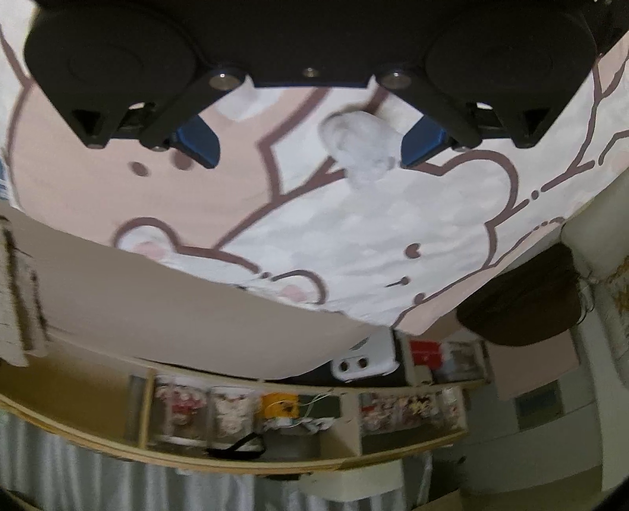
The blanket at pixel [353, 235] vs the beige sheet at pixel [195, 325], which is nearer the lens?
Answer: The blanket.
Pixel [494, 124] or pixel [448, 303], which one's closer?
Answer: Pixel [494, 124].
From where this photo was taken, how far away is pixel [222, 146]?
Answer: About 241 mm.
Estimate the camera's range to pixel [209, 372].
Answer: About 778 mm.
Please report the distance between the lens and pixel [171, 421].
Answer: About 669 mm.
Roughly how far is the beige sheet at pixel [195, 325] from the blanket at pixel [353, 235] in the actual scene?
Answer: About 380 mm.
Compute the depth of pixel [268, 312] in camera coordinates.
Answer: About 487 mm.
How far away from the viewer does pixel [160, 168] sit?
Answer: About 254 mm.
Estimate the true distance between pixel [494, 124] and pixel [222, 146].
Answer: About 219 mm.
